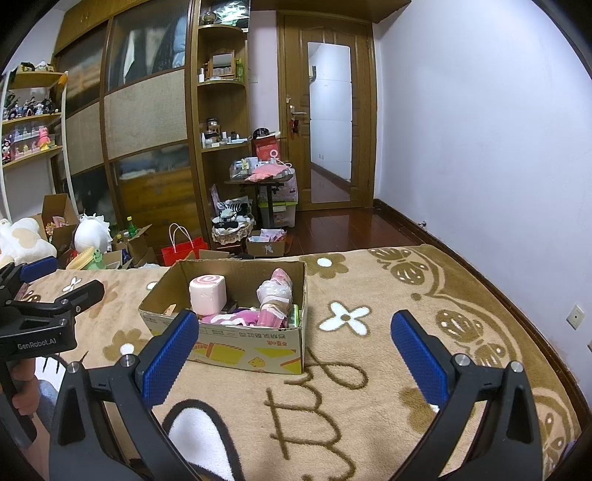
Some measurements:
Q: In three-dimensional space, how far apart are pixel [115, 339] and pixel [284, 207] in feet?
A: About 4.8 ft.
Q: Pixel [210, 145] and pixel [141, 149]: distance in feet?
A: Roughly 1.6 ft in a straight line.
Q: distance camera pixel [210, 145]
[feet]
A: Roughly 4.1 ft from the viewpoint.
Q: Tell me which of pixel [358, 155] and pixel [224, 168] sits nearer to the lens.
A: That would be pixel [224, 168].
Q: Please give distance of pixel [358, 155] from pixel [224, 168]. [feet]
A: Close to 4.1 ft.
